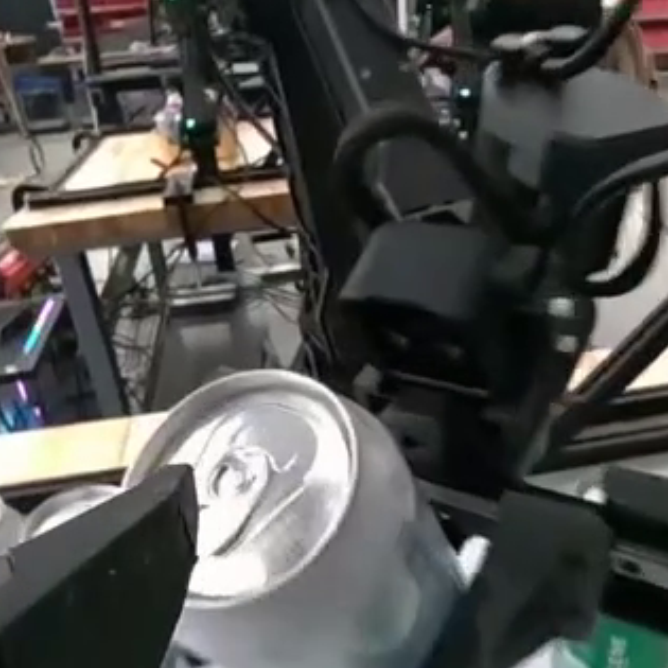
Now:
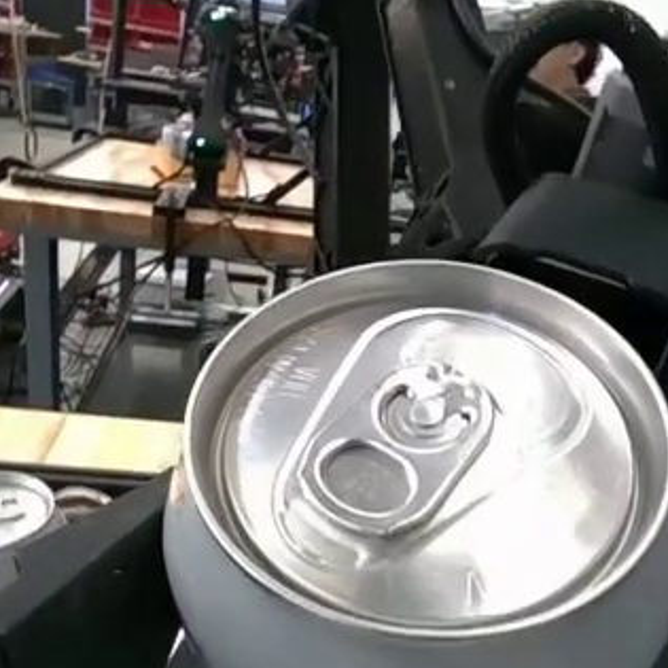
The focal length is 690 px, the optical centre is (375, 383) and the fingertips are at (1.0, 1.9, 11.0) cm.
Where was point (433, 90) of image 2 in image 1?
[351, 80]
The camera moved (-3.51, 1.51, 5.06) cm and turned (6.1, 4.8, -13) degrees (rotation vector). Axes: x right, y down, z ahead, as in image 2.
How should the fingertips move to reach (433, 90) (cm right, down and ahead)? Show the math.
In image 1: (351, 80)
Lens distortion: small
With the camera's turn undone = (351, 80) rotated by (-6.1, -4.8, 13) degrees = (354, 159)
Disparity in x = 354 − 433 = -79 px
Pixels from centre = 354 − 375 = -21 px
Depth = (focal length × move right − pixels from centre × move ahead) / disparity = (690 × (-3.51) − (-21) × 5.06) / (-79) = (-2421.9 − (-106.26)) / (-79) = -2315.64 / (-79) = 29.3 cm
Right of the camera = (x − centre x) × depth / focal length = (433 − 375) × 29.3 / 690 = 2.5 cm
Down from the camera = (y − centre y) × depth / focal length = (90 − 383) × 29.3 / 690 = -12.4 cm
From the fingertips = (right, down, depth) − fingertips = (2.5, -12.4, 29.3) − (1.0, 1.9, 11.0) = (1.5, -14.3, 18.3) cm
Would the fingertips close on that exact spot? no
